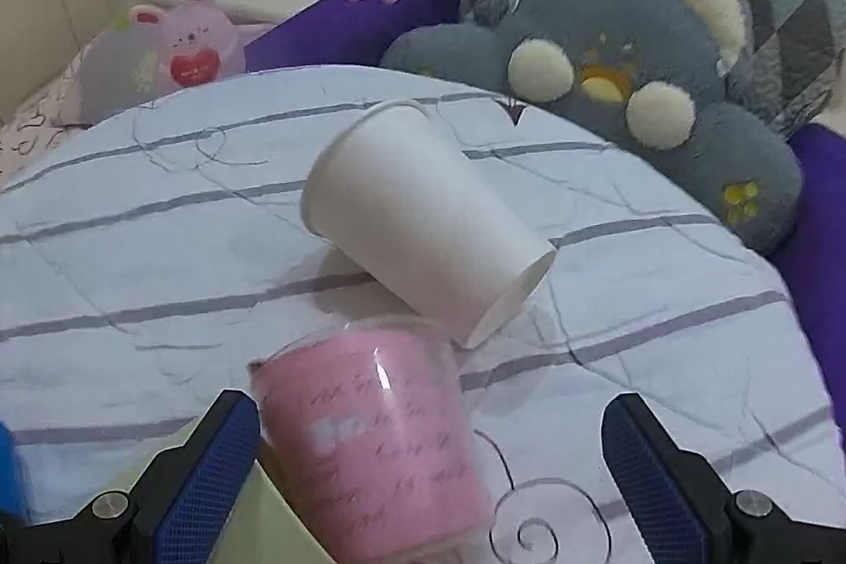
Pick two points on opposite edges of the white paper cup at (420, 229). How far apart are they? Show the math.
Physical size ≈ 5.5 cm
Opposite edges: (373, 275), (478, 176)
Apparent size = √((478 - 373)² + (275 - 176)²) = 144 px
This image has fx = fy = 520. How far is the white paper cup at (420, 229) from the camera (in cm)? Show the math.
Distance = focal length · physical size / apparent size = 520 · 5.5 / 144 = 19.9 cm
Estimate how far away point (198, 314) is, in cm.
21.9
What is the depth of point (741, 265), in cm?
24.0
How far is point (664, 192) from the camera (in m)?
0.27
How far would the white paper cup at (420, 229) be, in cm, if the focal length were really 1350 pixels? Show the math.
Distance = focal length · physical size / apparent size = 1350 · 5.5 / 144 = 51.6 cm
